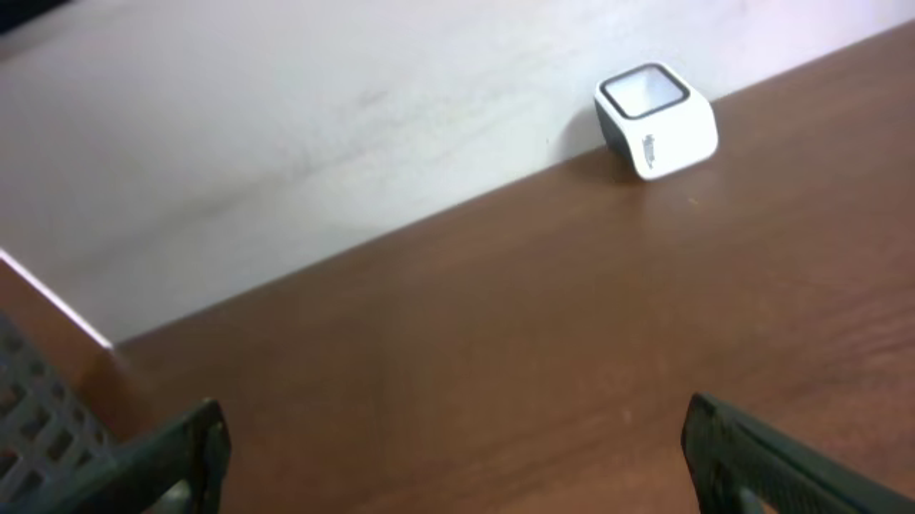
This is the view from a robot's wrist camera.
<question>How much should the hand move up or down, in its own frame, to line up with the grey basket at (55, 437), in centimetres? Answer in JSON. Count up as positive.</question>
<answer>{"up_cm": -16.8}</answer>
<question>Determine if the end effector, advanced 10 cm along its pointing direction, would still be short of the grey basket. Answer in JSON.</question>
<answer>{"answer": true}</answer>
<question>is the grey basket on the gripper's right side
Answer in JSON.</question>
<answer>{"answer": false}</answer>
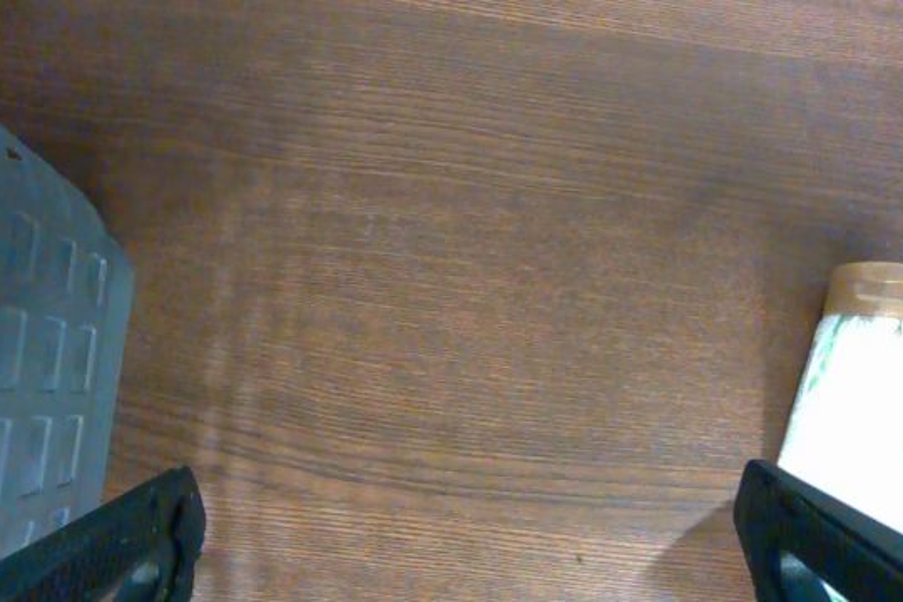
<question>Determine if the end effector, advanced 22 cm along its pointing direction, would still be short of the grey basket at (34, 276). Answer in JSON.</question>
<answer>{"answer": false}</answer>
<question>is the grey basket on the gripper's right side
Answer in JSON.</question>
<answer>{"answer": false}</answer>
